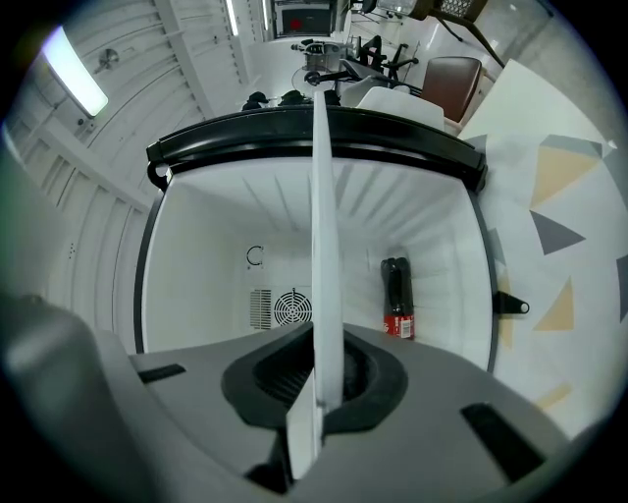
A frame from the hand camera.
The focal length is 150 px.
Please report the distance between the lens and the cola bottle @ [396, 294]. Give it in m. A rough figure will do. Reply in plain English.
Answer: Somewhere near 0.27 metres.
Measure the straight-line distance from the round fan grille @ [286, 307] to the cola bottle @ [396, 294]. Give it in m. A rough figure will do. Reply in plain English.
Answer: approx 0.23 metres
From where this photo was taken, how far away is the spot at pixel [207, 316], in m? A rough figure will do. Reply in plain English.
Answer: Estimated at 0.20 metres.
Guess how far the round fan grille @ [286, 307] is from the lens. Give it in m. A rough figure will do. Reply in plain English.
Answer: Depth: 0.29 metres.
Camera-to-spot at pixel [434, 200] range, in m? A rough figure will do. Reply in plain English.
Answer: Close to 0.18 metres.
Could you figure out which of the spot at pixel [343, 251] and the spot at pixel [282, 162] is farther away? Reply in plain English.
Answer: The spot at pixel [343, 251] is further away.
